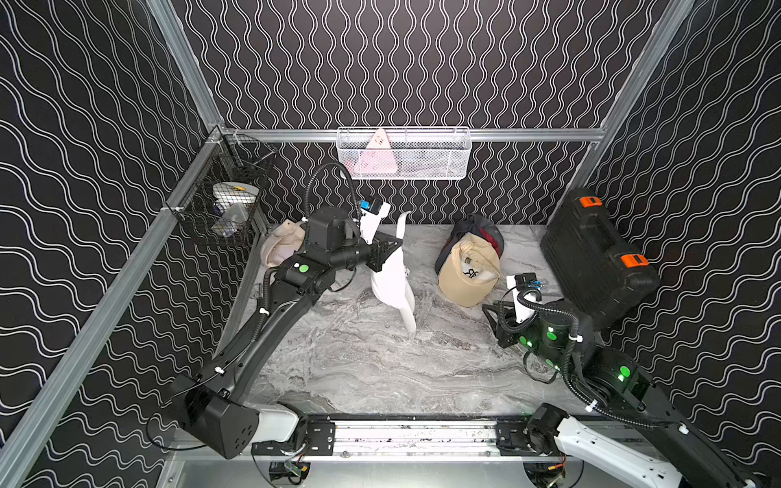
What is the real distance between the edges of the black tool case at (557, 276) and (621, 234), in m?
0.24
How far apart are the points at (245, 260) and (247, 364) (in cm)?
81.9
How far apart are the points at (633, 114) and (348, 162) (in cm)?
82.1
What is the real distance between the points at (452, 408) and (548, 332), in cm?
44.6
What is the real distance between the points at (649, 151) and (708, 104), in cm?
16.0
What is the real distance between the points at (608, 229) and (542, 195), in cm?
35.9
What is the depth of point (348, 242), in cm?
60.2
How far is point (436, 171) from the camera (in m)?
0.92
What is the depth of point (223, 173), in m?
1.00
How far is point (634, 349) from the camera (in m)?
0.83
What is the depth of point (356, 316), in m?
0.98
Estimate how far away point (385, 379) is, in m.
0.86
